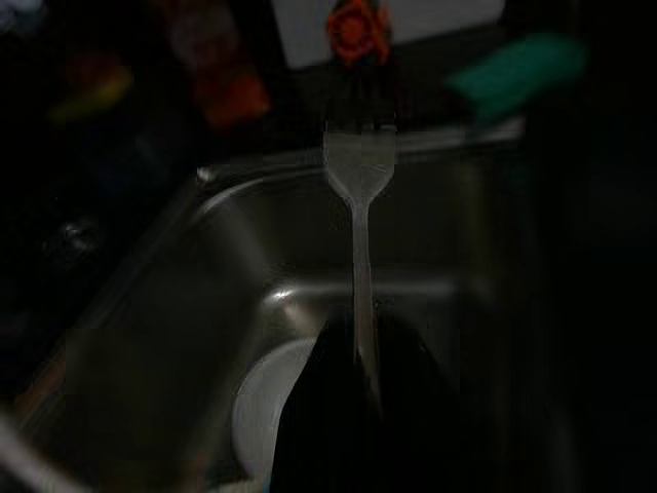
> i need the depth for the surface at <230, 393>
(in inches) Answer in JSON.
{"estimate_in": 19.8}
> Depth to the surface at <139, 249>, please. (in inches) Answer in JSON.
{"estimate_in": 16.8}
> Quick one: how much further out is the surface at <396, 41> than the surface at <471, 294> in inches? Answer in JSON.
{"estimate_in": 3.4}
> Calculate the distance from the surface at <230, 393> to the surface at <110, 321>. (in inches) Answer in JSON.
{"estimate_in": 7.2}
